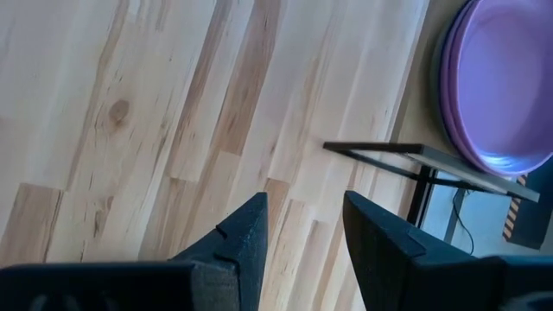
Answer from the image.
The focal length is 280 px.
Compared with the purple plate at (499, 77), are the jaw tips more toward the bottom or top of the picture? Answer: Bottom.
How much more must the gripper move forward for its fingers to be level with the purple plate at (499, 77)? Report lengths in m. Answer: ~0.218 meters.
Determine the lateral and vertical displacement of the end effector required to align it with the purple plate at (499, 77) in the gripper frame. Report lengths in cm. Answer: 22.6 centimeters to the right, 3.0 centimeters up.
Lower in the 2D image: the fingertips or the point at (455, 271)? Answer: The point at (455, 271).
